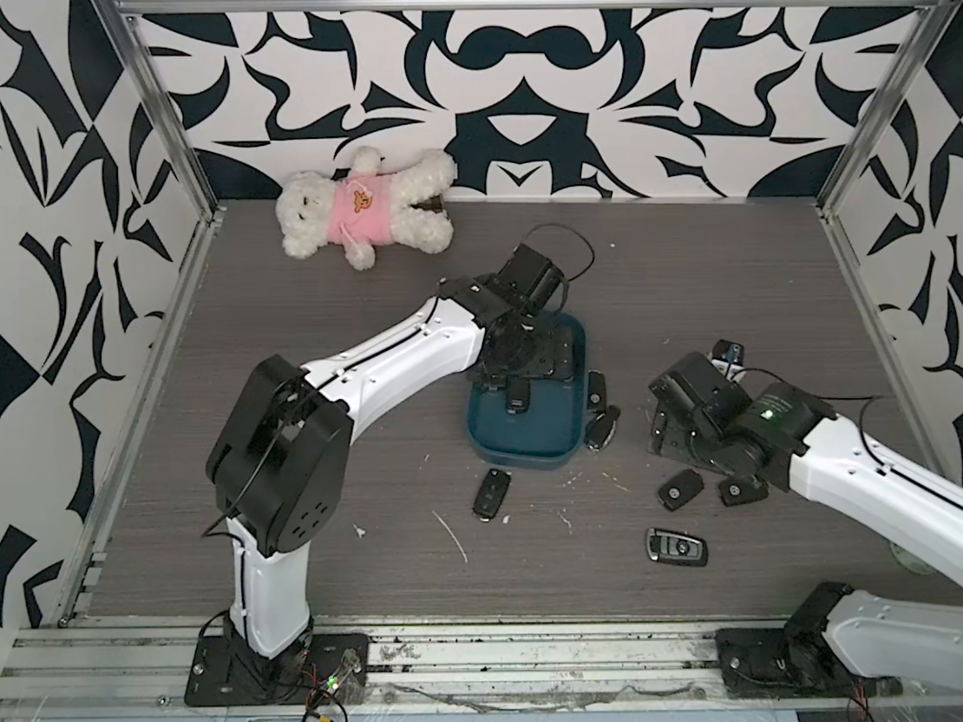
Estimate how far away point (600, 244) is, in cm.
116.4
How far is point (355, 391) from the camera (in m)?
0.511
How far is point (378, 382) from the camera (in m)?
0.530
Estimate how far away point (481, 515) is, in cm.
86.1
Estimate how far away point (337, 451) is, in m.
0.473
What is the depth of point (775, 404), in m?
0.578
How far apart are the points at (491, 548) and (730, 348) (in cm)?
39.4
